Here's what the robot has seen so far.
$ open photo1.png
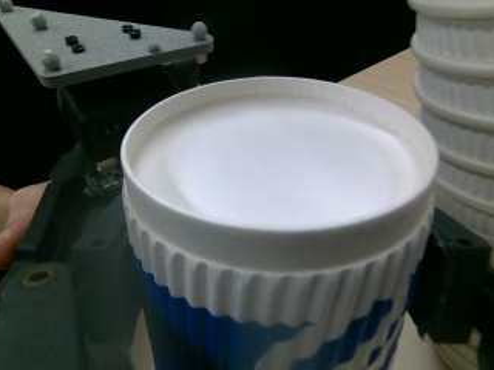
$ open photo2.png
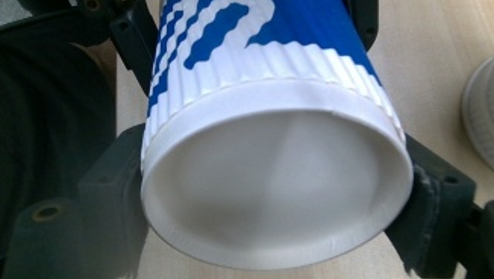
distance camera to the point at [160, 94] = 7 cm
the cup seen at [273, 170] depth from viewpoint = 7 cm
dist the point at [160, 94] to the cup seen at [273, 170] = 3 cm
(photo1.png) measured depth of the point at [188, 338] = 6 cm
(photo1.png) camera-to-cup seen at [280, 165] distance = 7 cm
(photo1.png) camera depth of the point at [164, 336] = 7 cm
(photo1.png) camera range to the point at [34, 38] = 13 cm
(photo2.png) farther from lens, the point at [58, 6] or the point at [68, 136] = The point at [58, 6]
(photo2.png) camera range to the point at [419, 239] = 8 cm
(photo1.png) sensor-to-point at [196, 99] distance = 8 cm
